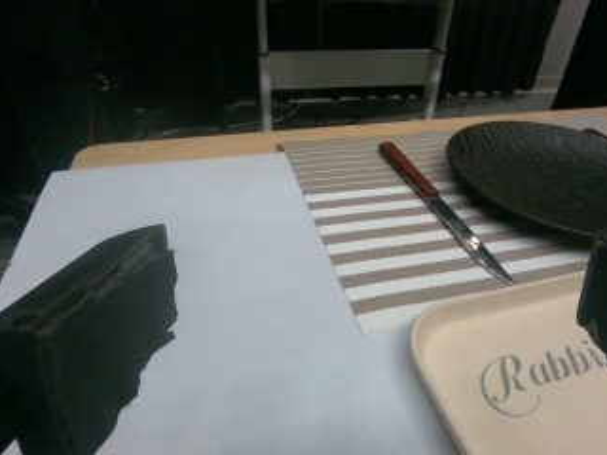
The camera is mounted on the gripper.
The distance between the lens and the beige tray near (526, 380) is 202 millimetres.
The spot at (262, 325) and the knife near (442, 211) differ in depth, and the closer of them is the spot at (262, 325).
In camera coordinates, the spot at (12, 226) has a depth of 1317 millimetres.
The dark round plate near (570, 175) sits 364 millimetres from the camera.
